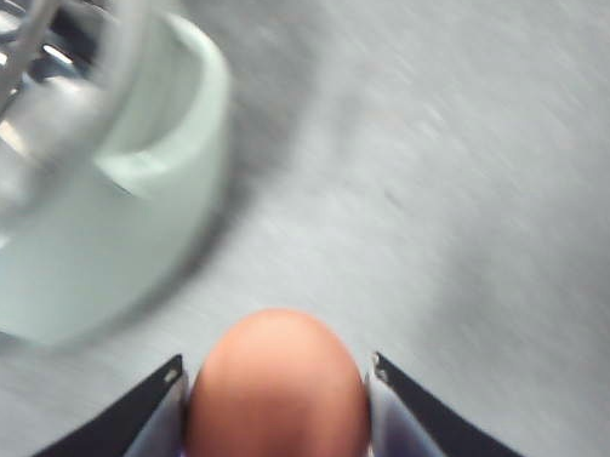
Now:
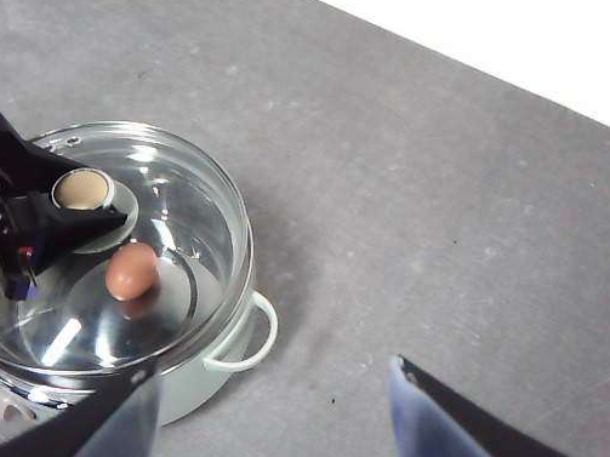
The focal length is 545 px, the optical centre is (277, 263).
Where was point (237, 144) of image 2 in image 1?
out of view
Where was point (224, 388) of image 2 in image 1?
[217, 228]
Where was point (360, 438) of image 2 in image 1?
[448, 234]
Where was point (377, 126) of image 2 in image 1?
out of view
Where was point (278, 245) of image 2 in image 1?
out of view
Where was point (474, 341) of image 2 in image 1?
[604, 22]
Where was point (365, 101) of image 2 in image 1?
out of view
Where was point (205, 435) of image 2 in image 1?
[207, 302]
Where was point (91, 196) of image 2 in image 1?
out of view
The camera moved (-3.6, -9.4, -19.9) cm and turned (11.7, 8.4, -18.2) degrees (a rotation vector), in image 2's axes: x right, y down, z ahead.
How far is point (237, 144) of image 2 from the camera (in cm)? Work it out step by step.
Match in image 1: out of view, so can't triangulate
Estimated depth ≈ 67.6 cm
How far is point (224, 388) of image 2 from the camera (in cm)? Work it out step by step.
Match in image 1: (217, 228)
Lens distortion: small
Without the rotation = (217, 228) rotated by (-11.7, -8.4, 18.2) degrees = (132, 308)
Shift in x = 132 - 224 = -92 px
Pixels from centre = 132 - 277 = -145 px
Depth = (focal length * move right - pixels from centre * move ahead) / shift = (545 * (-3.6) - (-145) * (-19.9)) / (-92) = (-1962 - 2885.5) / (-92) = -4847.5 / (-92) = 52.7 cm
